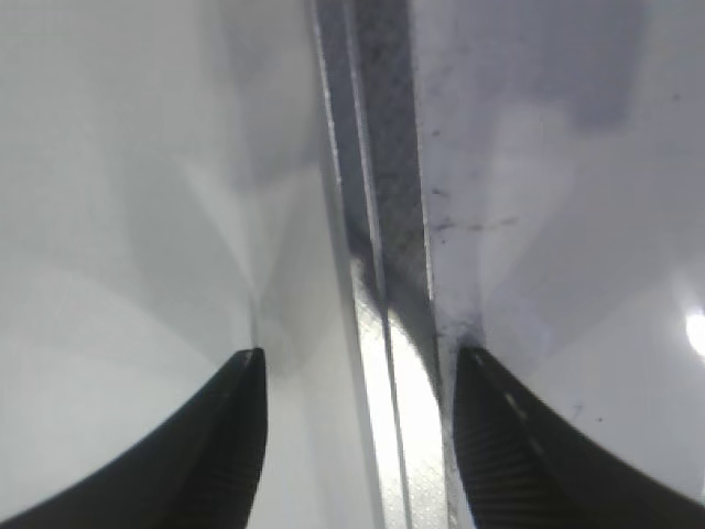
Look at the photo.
Need the farther of the spot at (618, 473) and the spot at (680, 239) from the camera.
a: the spot at (618, 473)
b: the spot at (680, 239)
b
Which sits further from the lens, the spot at (32, 123) or the spot at (210, 470)?
a: the spot at (32, 123)
b: the spot at (210, 470)
a
Please tell me the depth of the spot at (206, 461) as seen from the camera.
a: 4.7 cm
b: 1.8 cm
c: 7.8 cm
d: 2.9 cm
c
For this image, determine the depth of the spot at (440, 201).
a: 22.8 cm
b: 11.3 cm
c: 32.4 cm
d: 16.1 cm
b
